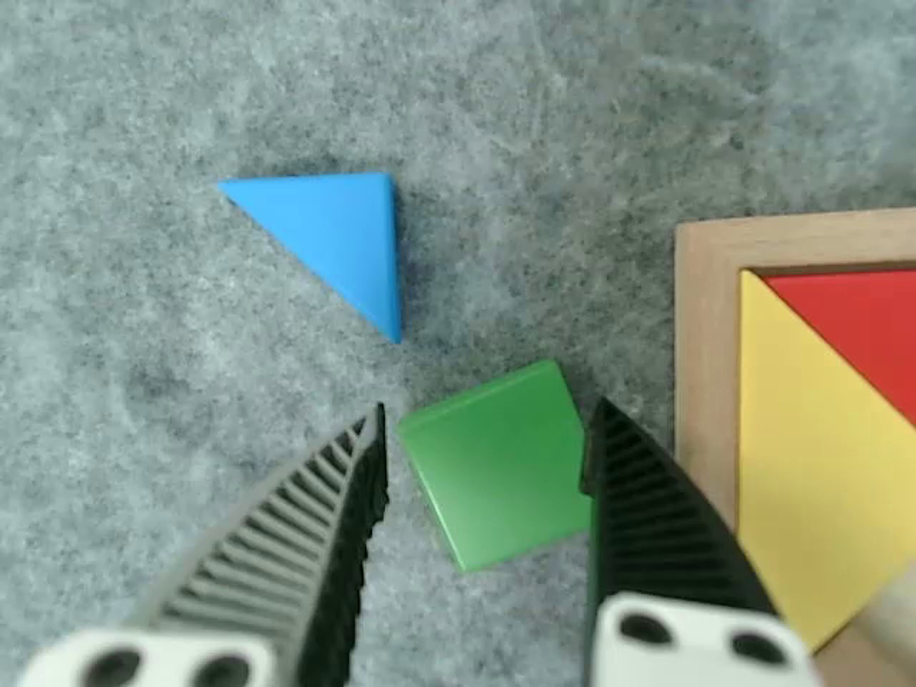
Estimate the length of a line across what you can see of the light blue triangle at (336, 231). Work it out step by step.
Real size ≈ 2.2 cm
Edge pixels: (307, 265), (388, 173)
Size in pixels = √((388 − 307)² + (265 − 173)²) = 123 px
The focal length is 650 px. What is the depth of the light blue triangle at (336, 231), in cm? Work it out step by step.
Depth = focal length × real size / size in pixels = 650 × 2.2 / 123 = 11.6 cm
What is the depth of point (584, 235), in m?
0.123
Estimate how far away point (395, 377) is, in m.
0.132
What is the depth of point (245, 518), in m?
0.094
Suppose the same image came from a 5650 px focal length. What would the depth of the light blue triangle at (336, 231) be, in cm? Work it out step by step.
Depth = focal length × real size / size in pixels = 5650 × 2.2 / 123 = 101.1 cm
